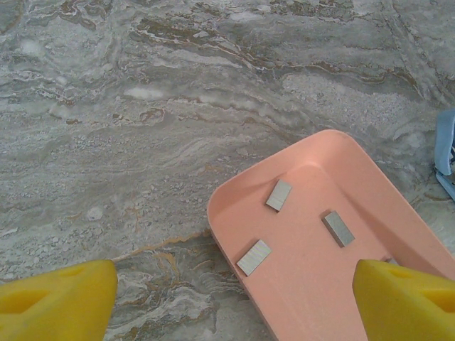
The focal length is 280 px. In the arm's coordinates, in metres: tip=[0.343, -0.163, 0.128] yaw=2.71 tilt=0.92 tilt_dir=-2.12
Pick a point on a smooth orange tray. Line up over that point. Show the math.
Smooth orange tray: at (299, 289)
Going straight down, the gripper lands at: (209, 294)
Offset right in the picture ≈ 0.066 m
Offset up in the picture ≈ 0.004 m
Picture right, in the arm's axes = (cos(yaw), sin(yaw)) = (cos(2.71), sin(2.71)) = (-0.908, 0.418)
Picture up, in the arm's axes = (-sin(yaw), cos(yaw)) = (-0.418, -0.908)
Move = offset right × picture right + offset up × picture up = 0.066 × (-0.908, 0.418) + 0.004 × (-0.418, -0.908) = (-0.062, 0.024) m
Goal = tip + move = (0.343, -0.163) + (-0.062, 0.024) = (0.281, -0.139) m
Distance to move = √((-0.062)² + 0.024²) = 0.066 m
Lined up to begin with (within 0.02 m)? 0.066 ≥ 0.02, so no
